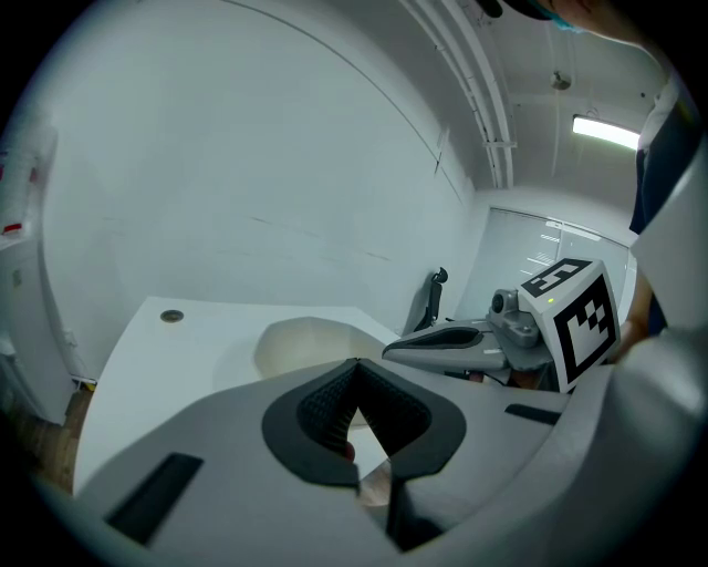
**Looking at this photo, what's the depth of the spot at pixel 292,140? Measure in cm. Roughly is fine. Write numbers in words.**
sixty-three centimetres

**how far between the spot at pixel 292,140 and the spot at pixel 356,333
Measure in cm. Roughly is fine. Write numbers in words.**
eighty-nine centimetres

**So is the spot at pixel 340,177 further from the camera than 47 centimetres, would you say? Write 1 for yes and 0 for no.**
1

